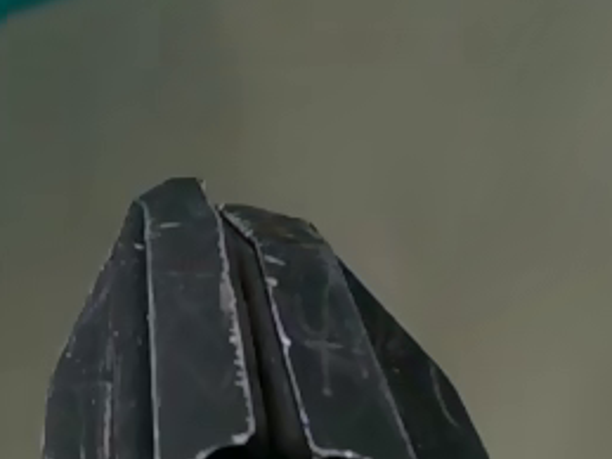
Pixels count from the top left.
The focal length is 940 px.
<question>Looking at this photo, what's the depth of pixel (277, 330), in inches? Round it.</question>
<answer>3 inches</answer>
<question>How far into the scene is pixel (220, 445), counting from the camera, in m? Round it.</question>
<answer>0.06 metres</answer>
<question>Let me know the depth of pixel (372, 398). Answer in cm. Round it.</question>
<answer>7 centimetres</answer>
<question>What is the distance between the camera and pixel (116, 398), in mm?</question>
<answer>65 millimetres</answer>
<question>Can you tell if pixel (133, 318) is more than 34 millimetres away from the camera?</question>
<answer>yes</answer>
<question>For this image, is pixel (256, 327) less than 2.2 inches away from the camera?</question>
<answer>no</answer>
